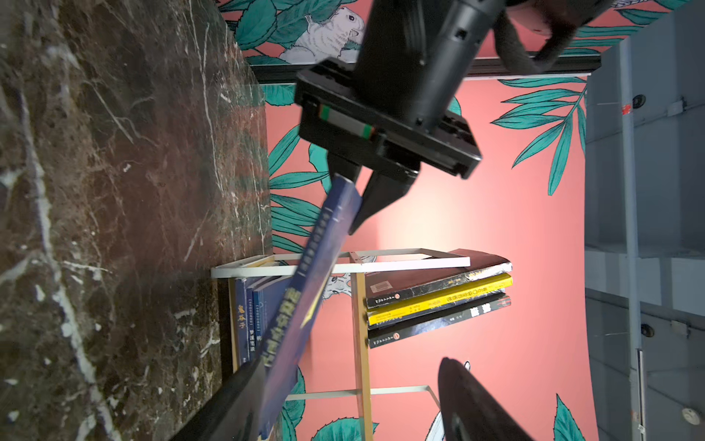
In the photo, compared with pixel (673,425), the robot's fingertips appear higher.
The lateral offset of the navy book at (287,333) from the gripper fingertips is 2.7 cm left.
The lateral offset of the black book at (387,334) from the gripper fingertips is 5.7 cm right.
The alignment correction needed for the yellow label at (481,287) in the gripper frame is 18.7 cm right and 13.5 cm down.
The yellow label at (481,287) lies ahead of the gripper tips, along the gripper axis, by 20.9 cm.
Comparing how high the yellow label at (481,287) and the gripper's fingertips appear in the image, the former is higher.
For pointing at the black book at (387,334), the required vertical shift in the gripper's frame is down.
